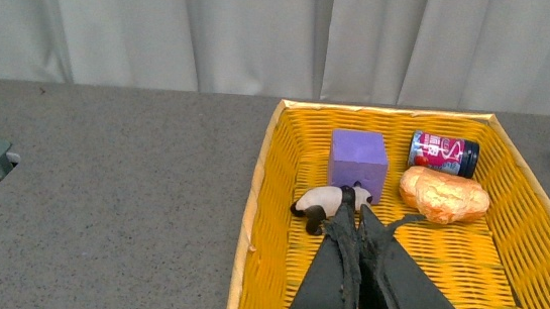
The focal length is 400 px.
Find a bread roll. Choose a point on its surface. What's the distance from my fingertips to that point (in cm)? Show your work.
Where the fingertips would meet: at (351, 217), depth ≈ 10.2 cm
Bread roll: at (446, 198), depth ≈ 41.1 cm
Ahead = object depth - fingertip depth = 41.1 - 10.2 = 30.9 cm
Right of the fingertips ≈ 12.9 cm
Down from the fingertips ≈ 3.7 cm
Straight-line distance = √(ahead² + right² + down²) = √(30.9² + 12.9² + 3.7²) = 33.7 cm
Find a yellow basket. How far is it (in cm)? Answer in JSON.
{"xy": [514, 270], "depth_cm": 39.1}
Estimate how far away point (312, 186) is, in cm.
48.3
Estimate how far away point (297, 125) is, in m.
0.529
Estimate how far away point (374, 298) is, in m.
0.077
